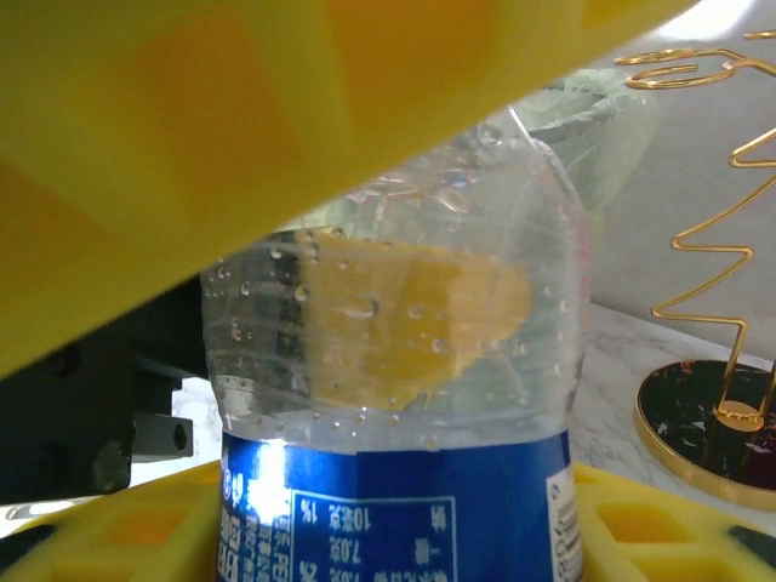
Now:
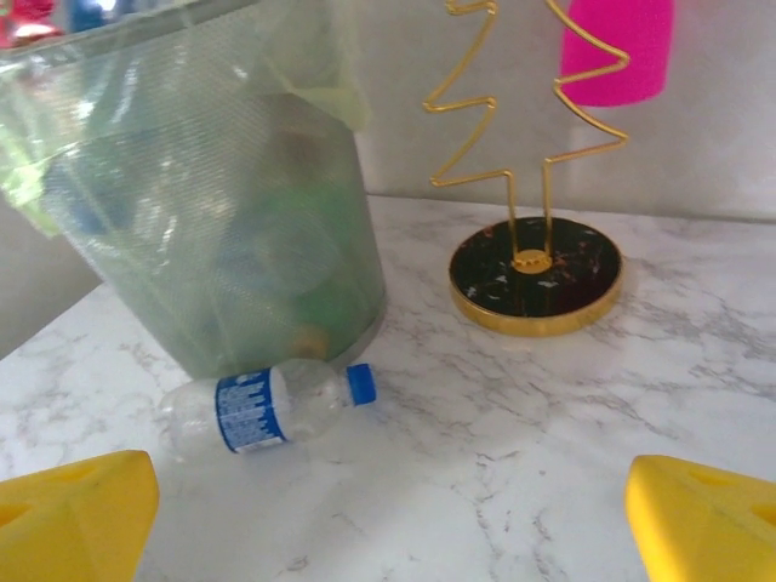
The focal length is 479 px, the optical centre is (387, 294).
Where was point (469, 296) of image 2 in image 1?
[659, 432]
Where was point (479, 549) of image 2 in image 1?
out of view
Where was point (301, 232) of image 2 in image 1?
hidden
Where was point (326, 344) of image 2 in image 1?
hidden
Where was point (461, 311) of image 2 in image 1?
[644, 443]
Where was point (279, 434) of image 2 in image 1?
hidden
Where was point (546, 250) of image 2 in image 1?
[759, 409]
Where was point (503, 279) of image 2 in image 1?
[701, 426]
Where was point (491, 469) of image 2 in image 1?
out of view
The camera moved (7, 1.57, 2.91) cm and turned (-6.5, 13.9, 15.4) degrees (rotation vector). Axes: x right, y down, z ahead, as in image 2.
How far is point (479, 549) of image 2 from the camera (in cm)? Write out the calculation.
Match in image 1: out of view, so can't triangulate
Depth by eye ≈ 28.1 cm
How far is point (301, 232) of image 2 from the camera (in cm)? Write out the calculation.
Match in image 1: hidden, so can't triangulate
Depth by eye ≈ 32.5 cm
